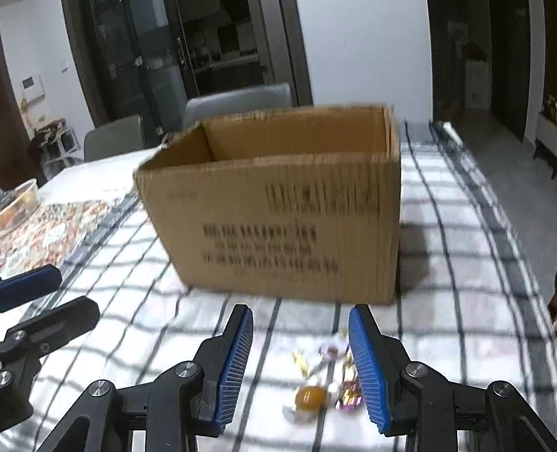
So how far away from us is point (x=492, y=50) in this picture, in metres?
2.231 m

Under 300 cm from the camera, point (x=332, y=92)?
yes

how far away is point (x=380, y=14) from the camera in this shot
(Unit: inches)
41.2 in

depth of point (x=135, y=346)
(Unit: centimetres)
28.4 cm

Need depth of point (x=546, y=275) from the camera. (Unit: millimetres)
954 mm

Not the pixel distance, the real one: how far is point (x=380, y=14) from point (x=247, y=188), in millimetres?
1312 mm

